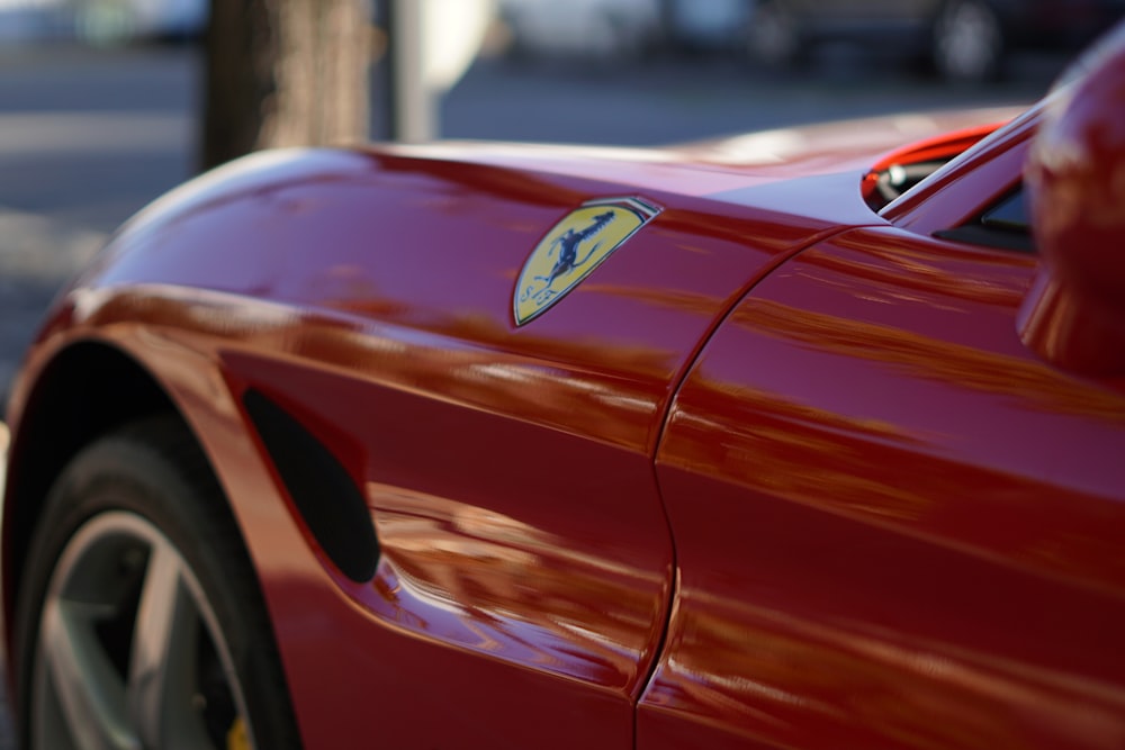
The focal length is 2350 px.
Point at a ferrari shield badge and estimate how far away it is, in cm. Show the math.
Position in the image: (576, 251)
Endpoints: (515, 305), (638, 198)
Size in pixels = √((638 - 515)² + (305 - 198)²) = 163 px
Actual size ≈ 8.7 cm
Depth = focal length × actual size / size in pixels = 2350 × 8.7 / 163 = 125.4 cm
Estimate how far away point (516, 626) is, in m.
1.219
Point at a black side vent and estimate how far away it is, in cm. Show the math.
Position in the image: (318, 488)
Endpoints: (251, 389), (372, 576)
Size in pixels = √((372 - 251)² + (576 - 389)²) = 223 px
Actual size ≈ 12.8 cm
Depth = focal length × actual size / size in pixels = 2350 × 12.8 / 223 = 134.9 cm
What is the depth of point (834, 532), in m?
1.086
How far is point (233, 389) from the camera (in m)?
1.393
